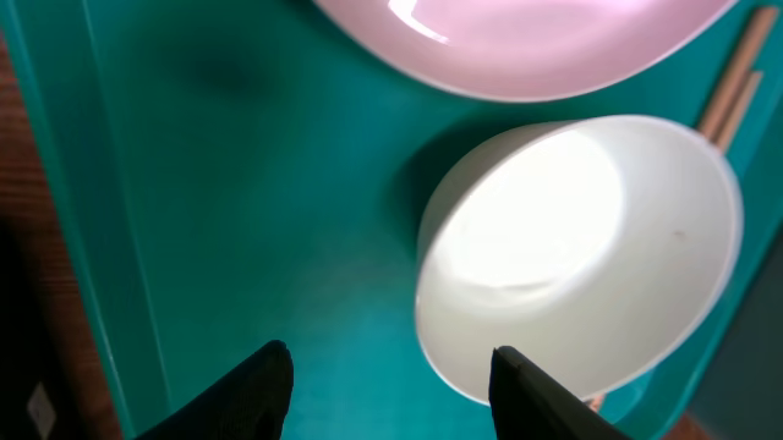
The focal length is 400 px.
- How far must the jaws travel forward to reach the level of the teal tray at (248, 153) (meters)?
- about 0.075 meters
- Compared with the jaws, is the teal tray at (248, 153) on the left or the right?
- left
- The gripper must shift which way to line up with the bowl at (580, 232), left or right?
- right
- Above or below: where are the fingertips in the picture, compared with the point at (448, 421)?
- above
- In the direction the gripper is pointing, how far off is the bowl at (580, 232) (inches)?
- about 3.5 inches
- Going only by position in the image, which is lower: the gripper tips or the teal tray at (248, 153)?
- the gripper tips
